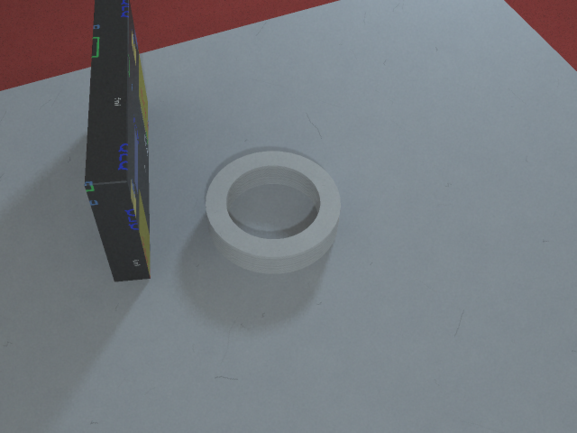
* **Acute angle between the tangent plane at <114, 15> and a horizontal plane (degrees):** 0 deg
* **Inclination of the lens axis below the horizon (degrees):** 53 deg
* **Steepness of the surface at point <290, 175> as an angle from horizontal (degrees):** 90 deg
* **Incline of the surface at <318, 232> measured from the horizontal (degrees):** 0 deg
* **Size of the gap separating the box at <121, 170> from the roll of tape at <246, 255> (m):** 0.047 m
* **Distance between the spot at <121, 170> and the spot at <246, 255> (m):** 0.127 m
